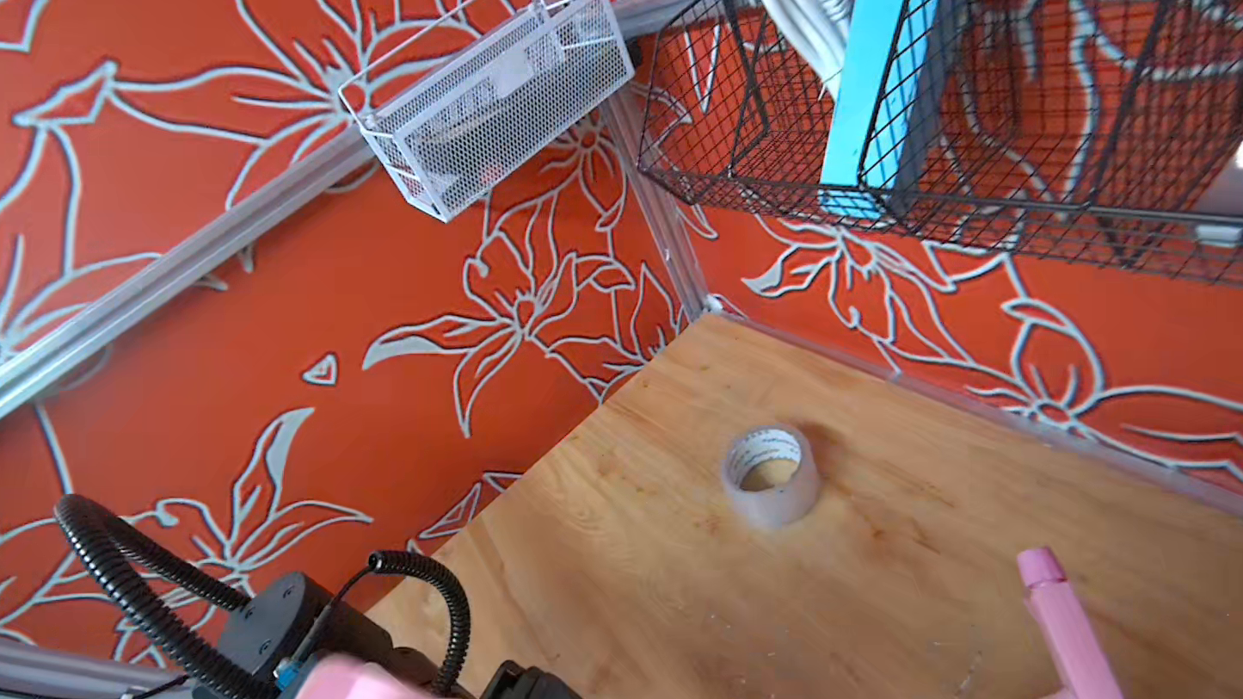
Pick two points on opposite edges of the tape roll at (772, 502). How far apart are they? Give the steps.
Physical size ~ 10.1 cm
Edges: (754, 429), (786, 524)
Size in the image = sqrt((786 - 754)**2 + (524 - 429)**2) = 100 px
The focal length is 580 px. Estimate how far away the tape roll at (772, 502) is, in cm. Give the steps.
Depth = focal length * physical size / size in the image = 580 * 10.1 / 100 = 58.6 cm
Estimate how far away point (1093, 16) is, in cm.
33.3
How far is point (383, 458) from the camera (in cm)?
76.1
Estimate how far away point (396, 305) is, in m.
0.708
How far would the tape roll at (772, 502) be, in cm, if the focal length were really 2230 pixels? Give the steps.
Depth = focal length * physical size / size in the image = 2230 * 10.1 / 100 = 225.2 cm
